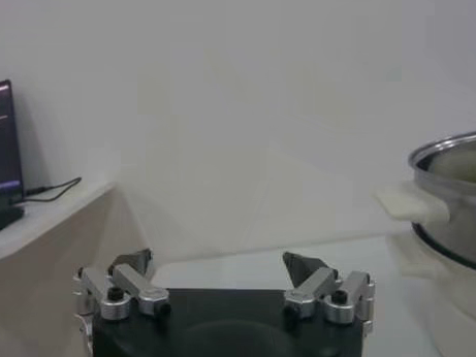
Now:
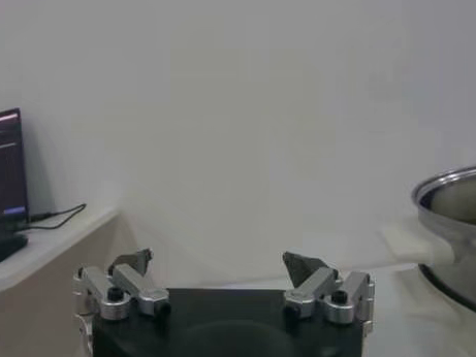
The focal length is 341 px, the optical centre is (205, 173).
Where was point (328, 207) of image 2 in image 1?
[324, 179]
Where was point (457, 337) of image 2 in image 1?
[449, 294]
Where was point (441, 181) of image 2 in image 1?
[437, 147]
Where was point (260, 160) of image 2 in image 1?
[256, 131]
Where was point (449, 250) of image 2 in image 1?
[445, 209]
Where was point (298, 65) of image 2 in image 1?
[296, 34]
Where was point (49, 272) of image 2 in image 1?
[45, 246]
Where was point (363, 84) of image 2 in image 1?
[361, 53]
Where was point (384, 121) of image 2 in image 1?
[381, 91]
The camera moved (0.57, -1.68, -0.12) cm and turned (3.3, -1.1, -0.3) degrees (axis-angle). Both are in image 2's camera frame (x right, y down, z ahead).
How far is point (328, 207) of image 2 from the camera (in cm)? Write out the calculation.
Same point in image 1: (324, 179)
Lens distortion: small
Corrected for the turn = (324, 179) rotated by (-3.3, 1.1, 0.3) degrees = (332, 199)
Disparity in y = 199 - 207 = -8 px, too small to triangulate
Depth by eye: about 66.1 cm
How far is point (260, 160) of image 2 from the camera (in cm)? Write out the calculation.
Same point in image 1: (256, 131)
Lens distortion: small
Corrected for the turn = (256, 131) rotated by (-3.3, 1.1, 0.3) degrees = (263, 151)
Disparity in y = 151 - 160 = -9 px, too small to triangulate
Depth by eye: about 67.4 cm
